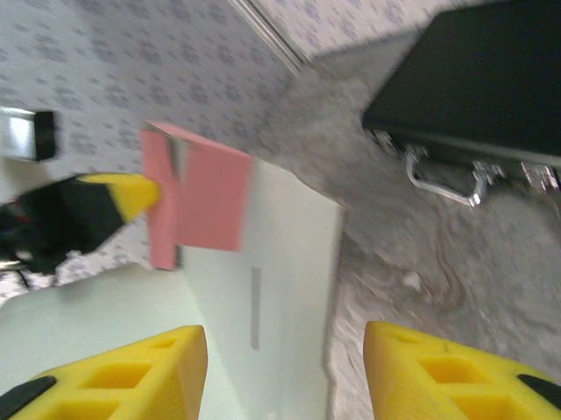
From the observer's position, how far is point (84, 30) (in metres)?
0.638

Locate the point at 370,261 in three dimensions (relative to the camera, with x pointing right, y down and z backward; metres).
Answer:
(0.111, 0.064, -0.428)

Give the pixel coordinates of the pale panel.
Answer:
[272,262]

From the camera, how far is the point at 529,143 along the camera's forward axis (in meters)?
0.296

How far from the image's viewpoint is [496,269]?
1.065ft

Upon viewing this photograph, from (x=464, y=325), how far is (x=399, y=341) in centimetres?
29.3

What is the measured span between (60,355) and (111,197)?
12.0 cm

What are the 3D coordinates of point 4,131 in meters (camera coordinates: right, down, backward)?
(-0.213, -0.061, -0.261)

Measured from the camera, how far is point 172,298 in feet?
0.898

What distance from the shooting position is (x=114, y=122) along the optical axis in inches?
27.26

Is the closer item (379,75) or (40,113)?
(40,113)

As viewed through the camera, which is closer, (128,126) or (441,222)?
(441,222)

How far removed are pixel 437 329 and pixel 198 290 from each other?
235mm

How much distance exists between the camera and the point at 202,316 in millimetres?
249

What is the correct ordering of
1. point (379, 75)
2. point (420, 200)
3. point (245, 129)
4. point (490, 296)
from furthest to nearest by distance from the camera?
point (245, 129), point (379, 75), point (420, 200), point (490, 296)

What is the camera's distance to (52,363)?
22.4 cm

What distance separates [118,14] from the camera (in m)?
0.664
